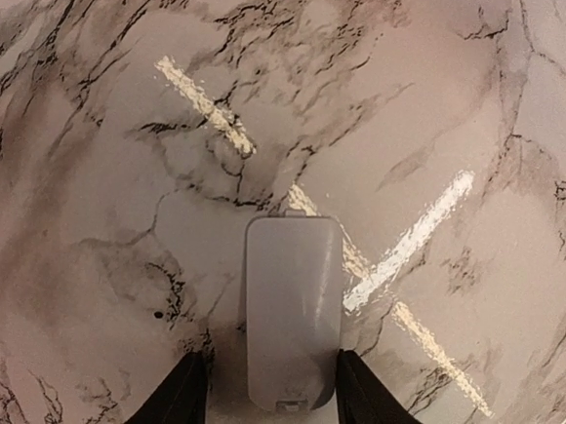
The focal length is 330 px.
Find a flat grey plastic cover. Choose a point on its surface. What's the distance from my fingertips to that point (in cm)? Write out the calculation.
Where the fingertips would meet: pixel (271, 367), depth ≈ 9.3 cm
Flat grey plastic cover: pixel (293, 312), depth ≈ 9.5 cm
Ahead = object depth - fingertip depth = 9.5 - 9.3 = 0.2 cm
Right of the fingertips ≈ 0.7 cm
Down from the fingertips ≈ -1.8 cm
Total distance = √(ahead² + right² + down²) = √(0.2² + 0.7² + (-1.8)²) = 1.9 cm
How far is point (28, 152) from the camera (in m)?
0.091
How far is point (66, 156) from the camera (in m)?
0.091
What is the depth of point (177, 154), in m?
0.092
